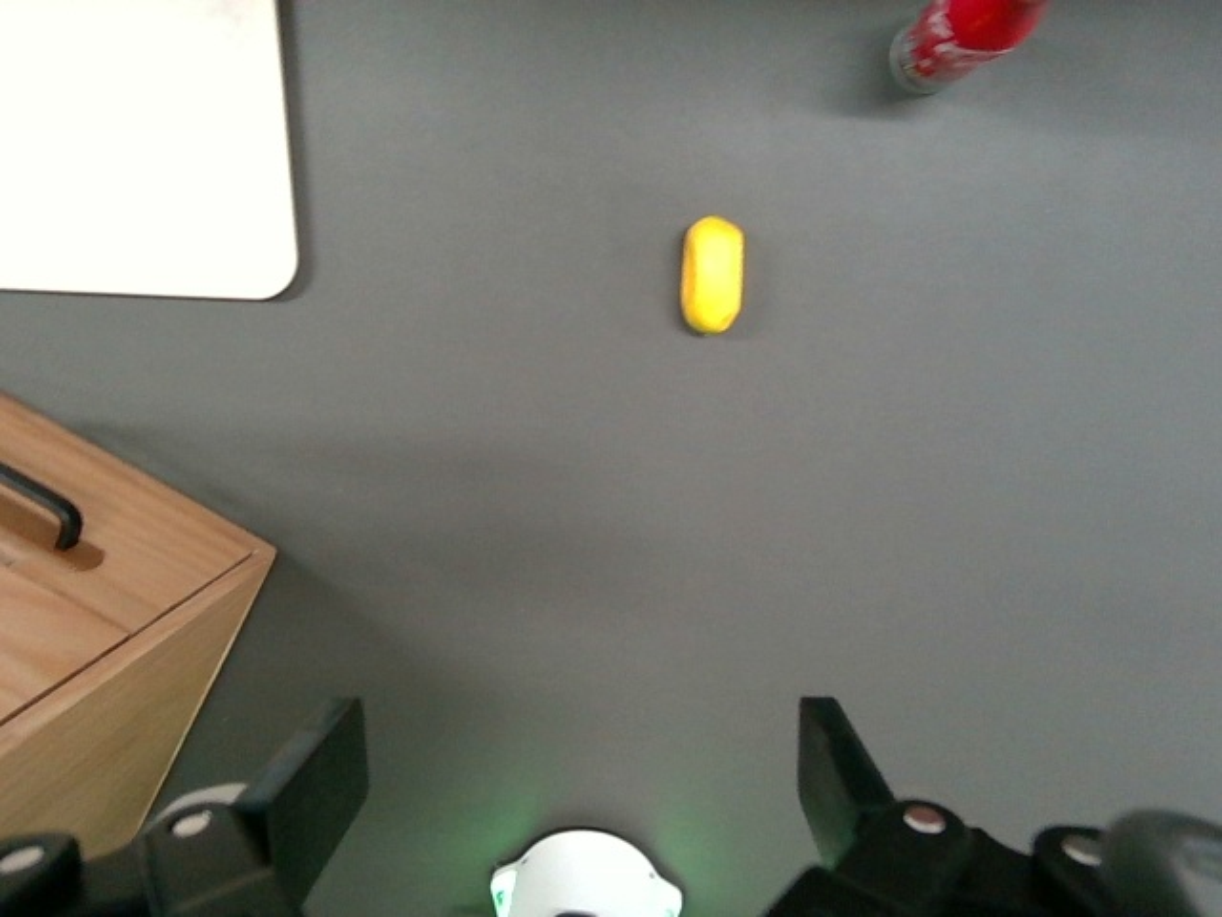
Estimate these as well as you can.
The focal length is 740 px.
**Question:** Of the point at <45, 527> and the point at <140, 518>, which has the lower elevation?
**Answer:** the point at <140, 518>

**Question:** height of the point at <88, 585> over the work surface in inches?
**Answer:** roughly 6 in

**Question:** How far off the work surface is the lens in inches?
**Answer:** roughly 23 in

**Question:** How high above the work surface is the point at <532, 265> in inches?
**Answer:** roughly 0 in

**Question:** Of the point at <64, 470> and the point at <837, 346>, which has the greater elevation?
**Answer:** the point at <64, 470>

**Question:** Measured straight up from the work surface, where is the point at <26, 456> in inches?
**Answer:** roughly 3 in

